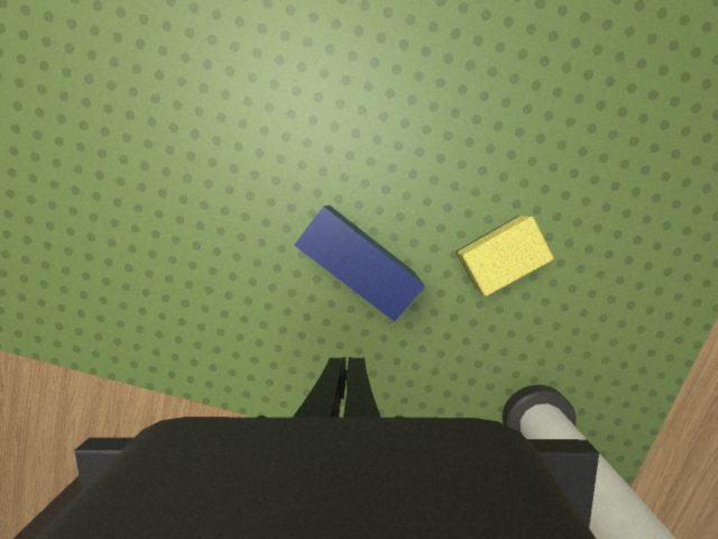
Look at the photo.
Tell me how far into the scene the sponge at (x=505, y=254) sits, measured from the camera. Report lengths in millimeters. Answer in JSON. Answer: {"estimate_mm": 404}
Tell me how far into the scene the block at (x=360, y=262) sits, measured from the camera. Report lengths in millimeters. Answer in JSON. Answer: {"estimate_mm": 374}
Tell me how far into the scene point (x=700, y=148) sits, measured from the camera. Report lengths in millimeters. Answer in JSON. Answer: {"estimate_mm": 412}
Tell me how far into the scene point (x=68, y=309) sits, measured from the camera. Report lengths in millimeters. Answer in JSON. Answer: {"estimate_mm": 466}
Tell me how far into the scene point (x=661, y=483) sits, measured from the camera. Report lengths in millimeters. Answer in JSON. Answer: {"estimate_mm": 1426}
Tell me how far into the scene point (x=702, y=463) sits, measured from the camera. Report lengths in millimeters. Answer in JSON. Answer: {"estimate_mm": 1404}
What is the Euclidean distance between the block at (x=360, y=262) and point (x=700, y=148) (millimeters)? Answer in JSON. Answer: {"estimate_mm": 418}
